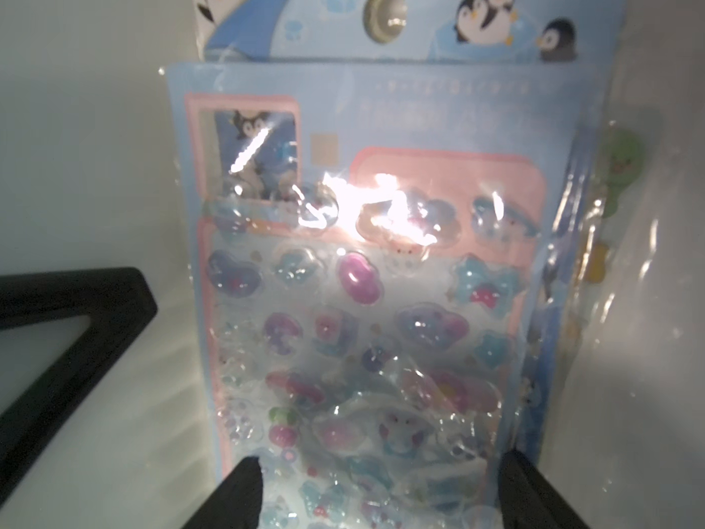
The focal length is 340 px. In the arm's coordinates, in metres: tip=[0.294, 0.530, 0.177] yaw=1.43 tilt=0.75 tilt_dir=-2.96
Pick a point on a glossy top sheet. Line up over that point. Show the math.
Glossy top sheet: at (356, 315)
Going straight down, the gripper lands at: (398, 470)
Error right in the image ≈ -0.007 m
Error up in the image ≈ 0.043 m
Image right, in the arm's axes = (cos(yaw), sin(yaw)) = (cos(1.43), sin(1.43)) = (0.140, 0.990)
Image up, in the arm's axes = (-sin(yaw), cos(yaw)) = (-0.990, 0.140)
Move = error right × image right + error up × image up = -0.007 × (0.140, 0.990) + 0.043 × (-0.990, 0.140) = (-0.044, -0.001) m
Target = tip + move = (0.294, 0.530) + (-0.044, -0.001) = (0.250, 0.529) m
Distance to move = √((-0.044)² + (-0.001)²) = 0.044 m
Already lined up (within 0.02 m)? 0.044 ≥ 0.02, so no
